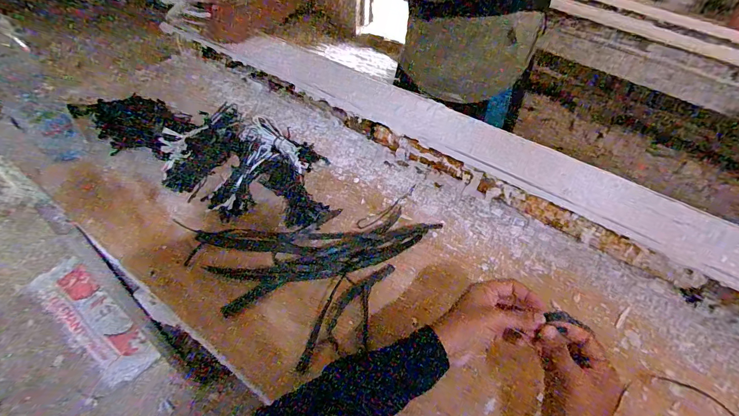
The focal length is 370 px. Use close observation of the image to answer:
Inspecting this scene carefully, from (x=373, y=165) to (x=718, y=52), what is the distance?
1.162 meters

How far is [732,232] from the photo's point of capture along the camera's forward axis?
52.4cm

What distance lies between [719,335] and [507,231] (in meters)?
0.302

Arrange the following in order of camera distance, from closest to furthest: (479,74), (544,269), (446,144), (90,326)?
(544,269) < (446,144) < (479,74) < (90,326)

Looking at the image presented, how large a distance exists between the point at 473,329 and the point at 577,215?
293mm

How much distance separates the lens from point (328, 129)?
0.738m

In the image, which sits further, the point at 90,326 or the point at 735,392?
the point at 90,326

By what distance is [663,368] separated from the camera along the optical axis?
18.23 inches

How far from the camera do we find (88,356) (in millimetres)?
1082

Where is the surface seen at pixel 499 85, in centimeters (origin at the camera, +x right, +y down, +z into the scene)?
(29.5, -27.7, 83.5)

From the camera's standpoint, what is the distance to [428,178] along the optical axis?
0.661 meters

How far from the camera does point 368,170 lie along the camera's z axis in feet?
2.193

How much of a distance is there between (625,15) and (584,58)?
0.555ft

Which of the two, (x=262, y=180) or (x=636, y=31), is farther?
(x=636, y=31)

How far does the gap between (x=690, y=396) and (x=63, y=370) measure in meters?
1.405

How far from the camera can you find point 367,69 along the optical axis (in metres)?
2.439

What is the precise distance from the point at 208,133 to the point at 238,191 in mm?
137

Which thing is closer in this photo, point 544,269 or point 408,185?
point 544,269

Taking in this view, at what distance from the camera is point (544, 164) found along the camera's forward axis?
60.7cm

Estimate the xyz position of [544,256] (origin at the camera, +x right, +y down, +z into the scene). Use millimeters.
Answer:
(269, 75, 567)

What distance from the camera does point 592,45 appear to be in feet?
3.966

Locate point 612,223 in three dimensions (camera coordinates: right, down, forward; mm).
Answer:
(366, 24, 554)

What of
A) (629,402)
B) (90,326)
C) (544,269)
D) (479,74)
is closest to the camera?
(629,402)
